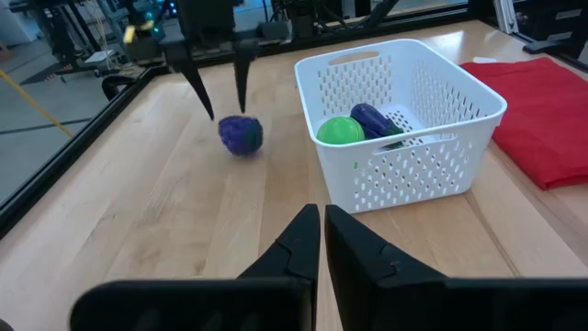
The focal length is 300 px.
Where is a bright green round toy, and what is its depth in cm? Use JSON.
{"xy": [340, 131], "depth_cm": 29.9}
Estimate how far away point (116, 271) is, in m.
0.267
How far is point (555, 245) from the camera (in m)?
0.215
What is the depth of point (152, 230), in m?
0.299
